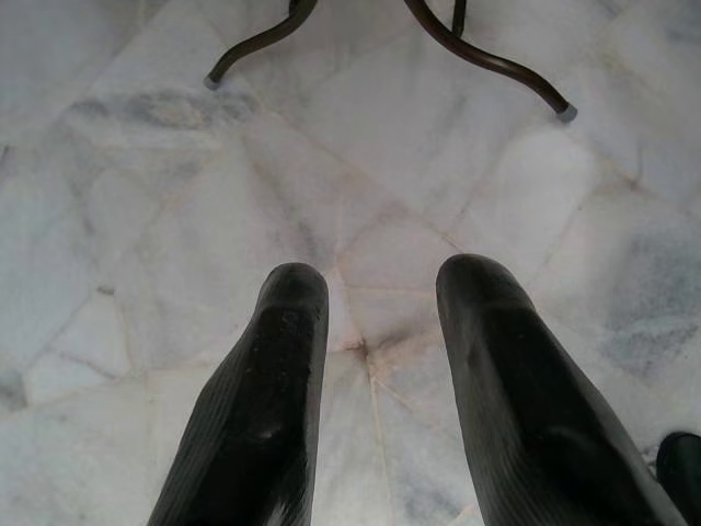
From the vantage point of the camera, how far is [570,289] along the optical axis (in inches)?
26.31

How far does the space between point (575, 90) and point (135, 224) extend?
0.812m

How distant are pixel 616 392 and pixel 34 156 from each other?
112.4 centimetres

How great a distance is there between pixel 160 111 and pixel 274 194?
307 millimetres

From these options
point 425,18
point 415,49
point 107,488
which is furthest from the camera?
point 415,49

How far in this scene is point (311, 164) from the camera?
78.1 centimetres

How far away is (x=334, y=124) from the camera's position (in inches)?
31.37

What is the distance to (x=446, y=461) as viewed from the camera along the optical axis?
640mm

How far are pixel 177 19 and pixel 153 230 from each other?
0.448 metres

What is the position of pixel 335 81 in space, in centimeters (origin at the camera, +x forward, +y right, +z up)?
(82.2, -3.2, 33.4)

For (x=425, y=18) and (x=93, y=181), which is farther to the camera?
(x=93, y=181)

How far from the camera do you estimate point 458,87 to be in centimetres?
77.5

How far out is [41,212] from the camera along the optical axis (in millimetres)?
857

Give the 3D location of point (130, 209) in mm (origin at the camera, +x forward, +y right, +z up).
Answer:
(823, -415, 95)

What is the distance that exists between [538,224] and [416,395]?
32.8 cm

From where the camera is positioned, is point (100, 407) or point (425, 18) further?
point (100, 407)

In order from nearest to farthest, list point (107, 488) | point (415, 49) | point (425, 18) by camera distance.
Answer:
point (425, 18) < point (107, 488) < point (415, 49)

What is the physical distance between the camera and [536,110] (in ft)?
2.427

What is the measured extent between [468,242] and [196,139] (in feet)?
1.755

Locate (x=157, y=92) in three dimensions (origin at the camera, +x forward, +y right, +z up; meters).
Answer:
(0.869, -0.387, 0.332)

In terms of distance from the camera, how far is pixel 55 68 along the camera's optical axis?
0.915 meters

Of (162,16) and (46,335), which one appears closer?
(46,335)

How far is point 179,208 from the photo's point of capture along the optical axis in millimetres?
804
